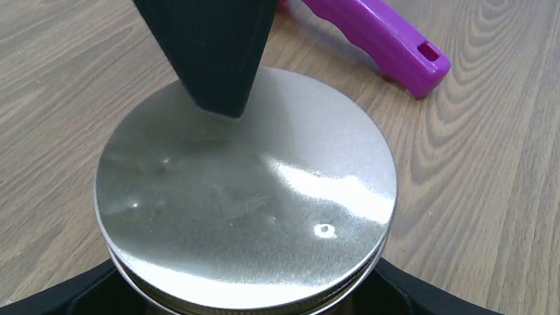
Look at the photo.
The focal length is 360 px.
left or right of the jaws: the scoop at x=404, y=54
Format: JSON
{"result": "right"}
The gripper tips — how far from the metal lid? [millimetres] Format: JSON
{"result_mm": 62}
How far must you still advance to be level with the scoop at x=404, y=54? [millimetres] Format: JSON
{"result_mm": 114}
